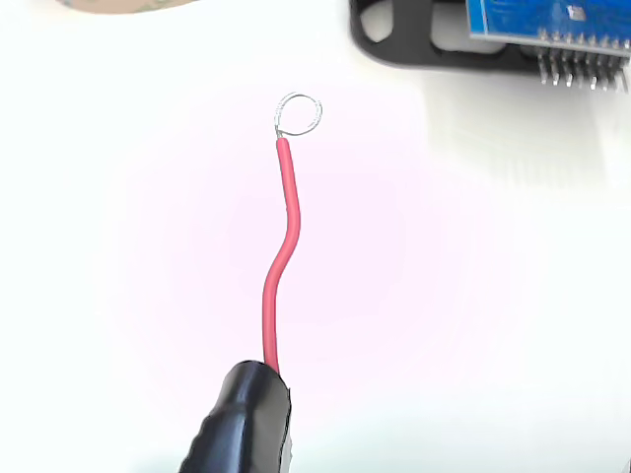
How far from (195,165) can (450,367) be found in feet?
0.487

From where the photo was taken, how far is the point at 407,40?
0.327m

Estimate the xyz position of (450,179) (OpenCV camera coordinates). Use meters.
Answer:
(0.052, -0.027, 0.301)

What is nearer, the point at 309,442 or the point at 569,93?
the point at 309,442

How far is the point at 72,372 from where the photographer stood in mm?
268

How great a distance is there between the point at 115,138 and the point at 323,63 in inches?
4.42

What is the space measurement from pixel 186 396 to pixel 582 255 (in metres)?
0.178

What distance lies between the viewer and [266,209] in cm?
29.9

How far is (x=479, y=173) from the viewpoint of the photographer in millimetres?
302

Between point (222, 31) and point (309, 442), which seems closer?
point (309, 442)

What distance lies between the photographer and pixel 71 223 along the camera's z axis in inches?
11.92

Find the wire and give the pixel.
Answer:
(279, 258)

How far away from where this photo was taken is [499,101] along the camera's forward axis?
321mm

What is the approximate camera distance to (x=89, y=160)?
320 millimetres

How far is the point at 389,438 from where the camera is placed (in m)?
0.251

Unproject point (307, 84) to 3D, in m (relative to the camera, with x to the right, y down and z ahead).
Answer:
(-0.013, -0.077, 0.331)

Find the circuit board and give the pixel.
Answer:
[549,21]

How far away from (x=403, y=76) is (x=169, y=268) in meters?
0.148
